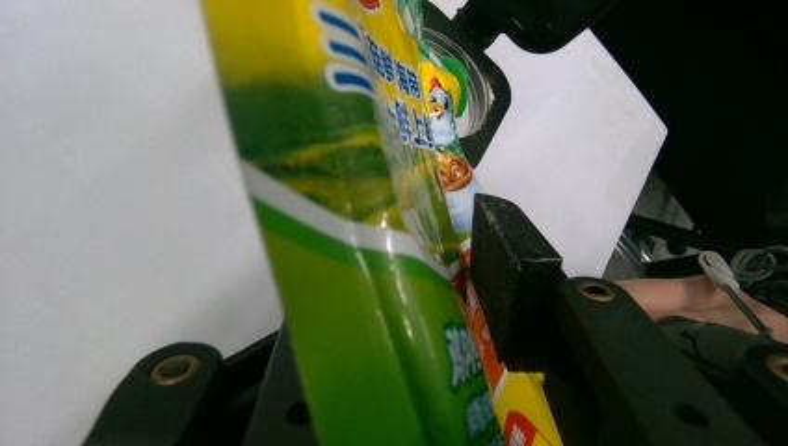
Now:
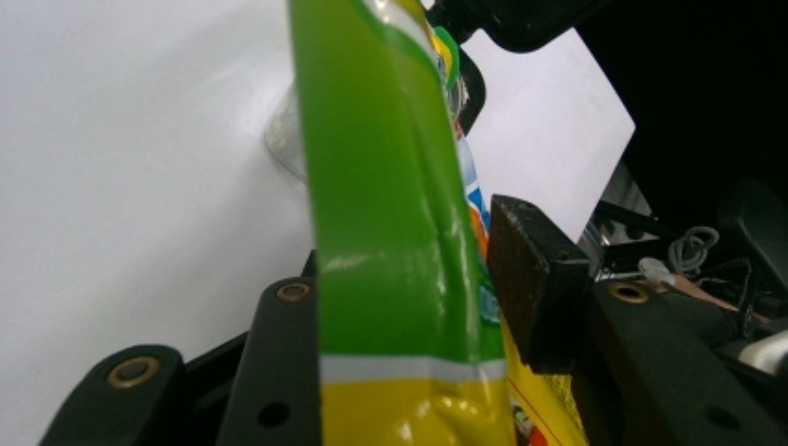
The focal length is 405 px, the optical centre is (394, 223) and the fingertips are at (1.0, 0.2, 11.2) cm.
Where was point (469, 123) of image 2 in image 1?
[493, 129]
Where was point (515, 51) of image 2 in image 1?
[538, 52]
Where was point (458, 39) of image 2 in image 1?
[480, 48]
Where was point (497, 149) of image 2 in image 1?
[524, 157]
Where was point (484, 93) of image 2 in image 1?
[509, 96]
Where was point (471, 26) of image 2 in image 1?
[493, 32]
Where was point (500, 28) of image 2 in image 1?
[522, 32]
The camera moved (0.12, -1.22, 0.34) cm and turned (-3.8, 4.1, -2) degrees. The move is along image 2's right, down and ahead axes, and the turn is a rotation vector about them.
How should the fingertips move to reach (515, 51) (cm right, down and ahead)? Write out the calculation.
In image 1: (538, 52)
Lens distortion: small
Without the rotation = (538, 52) rotated by (3.8, -4.1, 2) degrees = (516, 29)
Parallax in y = 29 - 51 = -22 px
Pixels from centre = 29 - 223 = -194 px
Depth = (focal length * move down - pixels from centre * move ahead) / parallax = (405 * (-1.22) - (-194) * 0.34) / (-22) = (-494.1 - (-65.96)) / (-22) = -428.14 / (-22) = 19.5 cm
Right of the camera = (x - centre x) * depth / focal length = (515 - 394) * 19.5 / 405 = 5.8 cm
Down from the camera = (y - centre y) * depth / focal length = (51 - 223) * 19.5 / 405 = -8.3 cm
Offset = (right, down, depth) - fingertips = (5.8, -8.3, 19.5) - (1.0, 0.2, 11.2) = (4.8, -8.5, 8.3) cm
Would the fingertips close on that exact spot? no
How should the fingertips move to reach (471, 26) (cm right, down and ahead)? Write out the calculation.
In image 1: (493, 32)
Lens distortion: small
Without the rotation = (493, 32) rotated by (3.8, -4.1, 2) degrees = (473, 5)
Parallax in y = 5 - 26 = -21 px
Pixels from centre = 5 - 223 = -218 px
Depth = (focal length * move down - pixels from centre * move ahead) / parallax = (405 * (-1.22) - (-218) * 0.34) / (-21) = (-494.1 - (-74.12)) / (-21) = -419.98 / (-21) = 20.0 cm
Right of the camera = (x - centre x) * depth / focal length = (471 - 394) * 20.0 / 405 = 3.8 cm
Down from the camera = (y - centre y) * depth / focal length = (26 - 223) * 20.0 / 405 = -9.7 cm
Offset = (right, down, depth) - fingertips = (3.8, -9.7, 20.0) - (1.0, 0.2, 11.2) = (2.8, -9.9, 8.8) cm
Would the fingertips close on that exact spot? no
